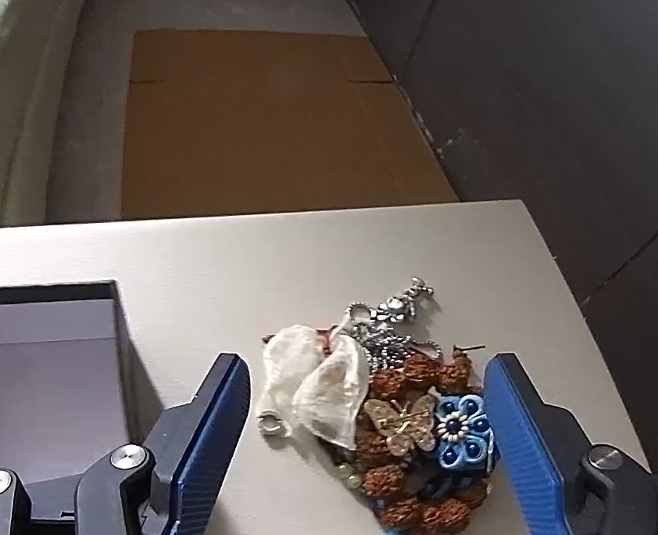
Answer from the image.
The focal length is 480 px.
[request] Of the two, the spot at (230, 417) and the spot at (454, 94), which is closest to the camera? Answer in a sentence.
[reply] Between the spot at (230, 417) and the spot at (454, 94), the one that comes first in depth is the spot at (230, 417).
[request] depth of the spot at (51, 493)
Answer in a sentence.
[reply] The depth of the spot at (51, 493) is 7 cm.
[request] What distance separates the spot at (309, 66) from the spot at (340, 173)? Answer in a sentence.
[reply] As the crow flies, the spot at (309, 66) to the spot at (340, 173) is 38 cm.
